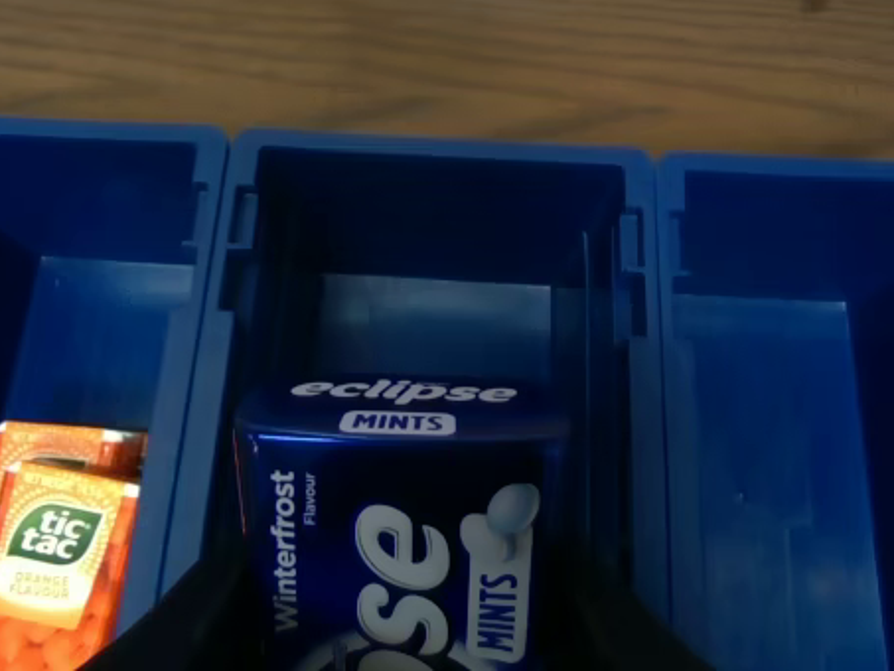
With respect to the orange candy box @ (58,543), the blue tray @ (443,150) is positioned to the right in the frame.
best vertical move in the frame to get closer to the orange candy box @ (58,543): down
Looking at the image, the orange candy box @ (58,543) is positioned relative to the blue tray @ (443,150) in this vertical direction: down.
